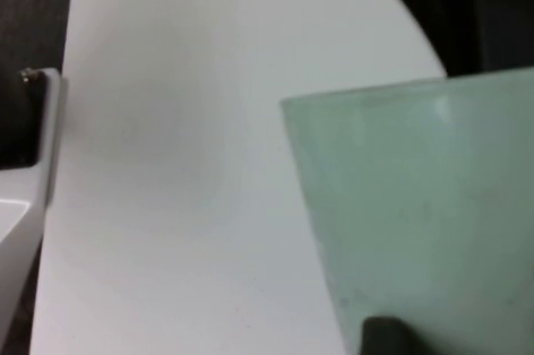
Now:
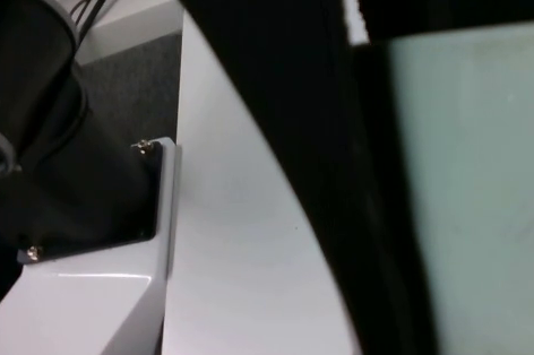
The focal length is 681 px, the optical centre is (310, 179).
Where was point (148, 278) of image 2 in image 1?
[26, 204]
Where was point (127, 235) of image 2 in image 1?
[6, 161]
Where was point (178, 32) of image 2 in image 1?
out of view
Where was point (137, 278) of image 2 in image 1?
[14, 204]
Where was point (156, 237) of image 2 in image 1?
[37, 165]
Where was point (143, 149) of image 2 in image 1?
[26, 78]
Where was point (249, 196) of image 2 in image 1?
[136, 133]
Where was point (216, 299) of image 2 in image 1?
[97, 227]
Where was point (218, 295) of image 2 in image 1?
[100, 224]
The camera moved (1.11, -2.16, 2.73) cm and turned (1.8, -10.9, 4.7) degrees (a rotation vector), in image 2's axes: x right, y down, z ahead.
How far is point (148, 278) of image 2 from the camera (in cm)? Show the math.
Same point in image 1: (26, 204)
Lens distortion: small
Corrected for the turn = (26, 204) rotated by (-1.8, 10.9, -4.7) degrees = (172, 240)
Shift in y = 240 - 278 = -38 px
Pixels from centre = 240 - 179 = 61 px
Depth = (focal length * move down - pixels from centre * move ahead) / shift = (681 * (-2.16) - 61 * 2.73) / (-38) = (-1470.96 - 166.53) / (-38) = -1637.49 / (-38) = 43.1 cm
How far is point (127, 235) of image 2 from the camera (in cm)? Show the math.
Same point in image 1: (6, 161)
Lens distortion: small
Corrected for the turn = (6, 161) rotated by (-1.8, 10.9, -4.7) degrees = (151, 201)
Shift in y = 201 - 235 = -34 px
Pixels from centre = 201 - 179 = 22 px
Depth = (focal length * move down - pixels from centre * move ahead) / shift = (681 * (-2.16) - 22 * 2.73) / (-34) = (-1470.96 - 60.06) / (-34) = -1531.02 / (-34) = 45.0 cm
